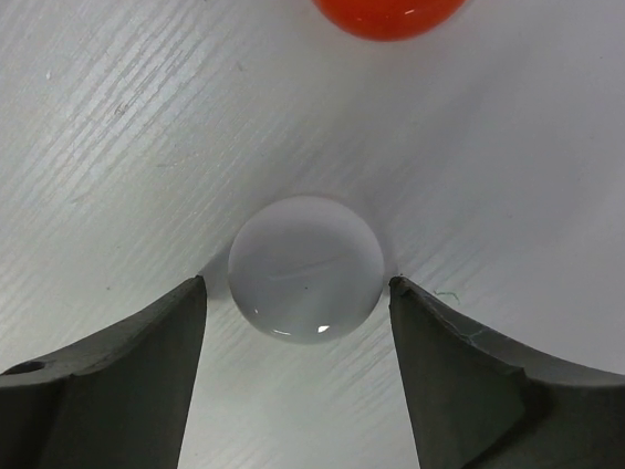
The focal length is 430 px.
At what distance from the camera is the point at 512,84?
5.12 inches

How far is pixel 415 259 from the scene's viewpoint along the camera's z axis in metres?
0.149

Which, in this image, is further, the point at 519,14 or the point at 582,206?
the point at 582,206

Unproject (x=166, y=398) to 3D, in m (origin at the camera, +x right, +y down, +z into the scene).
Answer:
(-0.036, 0.040, 0.104)

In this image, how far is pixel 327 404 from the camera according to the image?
0.557 feet

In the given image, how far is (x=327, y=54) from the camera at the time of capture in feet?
0.412

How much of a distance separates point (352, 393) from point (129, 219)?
10.5 cm

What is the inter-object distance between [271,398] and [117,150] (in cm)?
10.7

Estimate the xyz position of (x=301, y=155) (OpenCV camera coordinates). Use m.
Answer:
(-0.004, -0.025, 0.136)

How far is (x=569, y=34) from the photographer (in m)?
0.126

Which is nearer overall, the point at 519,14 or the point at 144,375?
the point at 144,375

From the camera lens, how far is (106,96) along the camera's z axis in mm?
128

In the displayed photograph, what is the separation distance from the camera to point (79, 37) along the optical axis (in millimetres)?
122

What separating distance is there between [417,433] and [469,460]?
0.120 ft

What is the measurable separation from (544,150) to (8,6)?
164 millimetres

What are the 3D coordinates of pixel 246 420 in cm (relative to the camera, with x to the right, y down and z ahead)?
(-2.7, 7.5, 17.2)

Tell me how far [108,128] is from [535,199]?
0.138 metres

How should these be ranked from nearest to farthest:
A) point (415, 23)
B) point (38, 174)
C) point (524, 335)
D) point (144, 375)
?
point (144, 375)
point (415, 23)
point (38, 174)
point (524, 335)

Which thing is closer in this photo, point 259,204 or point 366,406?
point 259,204

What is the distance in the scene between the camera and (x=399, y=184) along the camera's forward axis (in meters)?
0.140

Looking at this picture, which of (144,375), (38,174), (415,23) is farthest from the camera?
(38,174)

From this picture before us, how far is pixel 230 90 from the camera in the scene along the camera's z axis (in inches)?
5.05
